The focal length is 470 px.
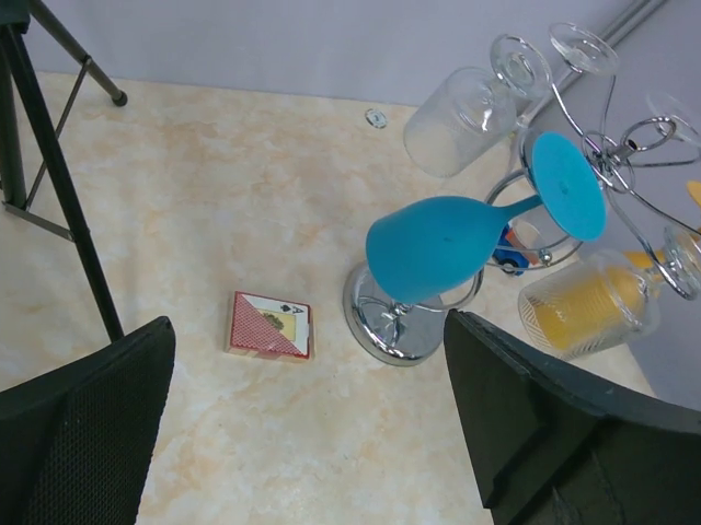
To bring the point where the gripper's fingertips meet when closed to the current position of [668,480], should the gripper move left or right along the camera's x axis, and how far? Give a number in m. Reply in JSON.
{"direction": "right", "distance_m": 0.050}

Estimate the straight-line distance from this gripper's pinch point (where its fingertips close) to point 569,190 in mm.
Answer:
231

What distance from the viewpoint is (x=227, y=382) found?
1.586 ft

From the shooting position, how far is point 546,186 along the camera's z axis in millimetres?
295

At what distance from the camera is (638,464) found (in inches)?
2.56

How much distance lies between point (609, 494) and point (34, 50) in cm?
67.5

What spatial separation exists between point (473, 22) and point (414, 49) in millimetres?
97

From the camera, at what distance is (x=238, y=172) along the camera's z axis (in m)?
0.616

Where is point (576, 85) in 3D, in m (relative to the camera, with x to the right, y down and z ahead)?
(0.433, -0.341, 0.939)

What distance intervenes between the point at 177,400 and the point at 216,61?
1.470 feet

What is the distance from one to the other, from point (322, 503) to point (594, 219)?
1.197ft

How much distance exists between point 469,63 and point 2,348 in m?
0.790

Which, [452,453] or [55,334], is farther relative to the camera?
[452,453]

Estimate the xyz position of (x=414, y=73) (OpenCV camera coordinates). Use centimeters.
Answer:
(10.6, -31.7, 80.1)

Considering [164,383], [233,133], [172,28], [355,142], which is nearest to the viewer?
[164,383]

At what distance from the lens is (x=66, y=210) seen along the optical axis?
32.8 cm

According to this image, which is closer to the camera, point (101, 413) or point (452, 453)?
point (101, 413)

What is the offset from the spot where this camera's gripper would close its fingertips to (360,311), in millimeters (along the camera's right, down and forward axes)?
(23, 40, 432)

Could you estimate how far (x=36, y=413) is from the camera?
7.0 centimetres

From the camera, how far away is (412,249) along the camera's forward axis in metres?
0.376

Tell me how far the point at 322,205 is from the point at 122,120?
0.914 ft

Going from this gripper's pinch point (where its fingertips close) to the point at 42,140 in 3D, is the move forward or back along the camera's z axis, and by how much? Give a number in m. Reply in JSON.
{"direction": "forward", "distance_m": 0.149}

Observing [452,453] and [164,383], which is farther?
[452,453]

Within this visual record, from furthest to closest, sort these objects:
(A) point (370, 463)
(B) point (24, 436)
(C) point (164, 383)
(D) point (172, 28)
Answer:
(D) point (172, 28)
(A) point (370, 463)
(C) point (164, 383)
(B) point (24, 436)

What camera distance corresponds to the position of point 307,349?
1.715 ft

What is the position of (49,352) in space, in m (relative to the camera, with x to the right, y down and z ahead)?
(-0.279, 0.084, 0.416)

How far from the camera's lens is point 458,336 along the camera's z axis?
0.138 meters
